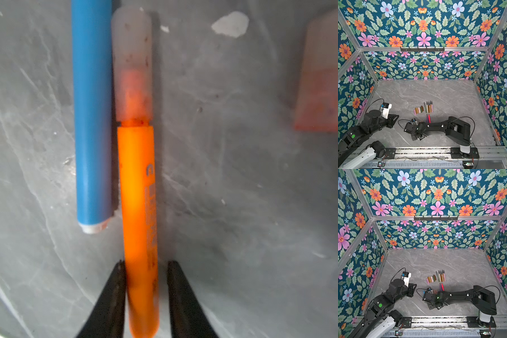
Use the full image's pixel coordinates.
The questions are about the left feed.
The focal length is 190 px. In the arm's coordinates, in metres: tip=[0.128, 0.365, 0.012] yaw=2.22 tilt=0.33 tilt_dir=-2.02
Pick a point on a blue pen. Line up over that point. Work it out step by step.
Blue pen: pixel (94, 117)
Where the gripper would land: (142, 270)
Error right in the image ≈ -0.017 m
Error up in the image ≈ 0.070 m
Image right, in the arm's axes = (cos(yaw), sin(yaw)) = (cos(2.22), sin(2.22)) = (-0.605, 0.797)
Image up, in the arm's axes = (-sin(yaw), cos(yaw)) = (-0.797, -0.605)
Move = error right × image right + error up × image up = -0.017 × (-0.605, 0.797) + 0.070 × (-0.797, -0.605) = (-0.046, -0.056) m
New position = tip + move = (0.128, 0.365) + (-0.046, -0.056) = (0.082, 0.309) m
Distance to move = √((-0.046)² + (-0.056)²) = 0.072 m
Lined up already (within 0.02 m)? 0.072 ≥ 0.02, so no
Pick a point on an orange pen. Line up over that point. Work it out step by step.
Orange pen: pixel (137, 190)
Where the gripper would land: (142, 270)
Error right in the image ≈ 0.000 m
Error up in the image ≈ 0.043 m
Image right, in the arm's axes = (cos(yaw), sin(yaw)) = (cos(2.22), sin(2.22)) = (-0.605, 0.797)
Image up, in the arm's axes = (-sin(yaw), cos(yaw)) = (-0.797, -0.605)
Move = error right × image right + error up × image up = 0.000 × (-0.605, 0.797) + 0.043 × (-0.797, -0.605) = (-0.034, -0.026) m
New position = tip + move = (0.128, 0.365) + (-0.034, -0.026) = (0.094, 0.339) m
Distance to move = √((-0.034)² + (-0.026)²) = 0.043 m
Lined up already (within 0.02 m)? 0.043 ≥ 0.02, so no
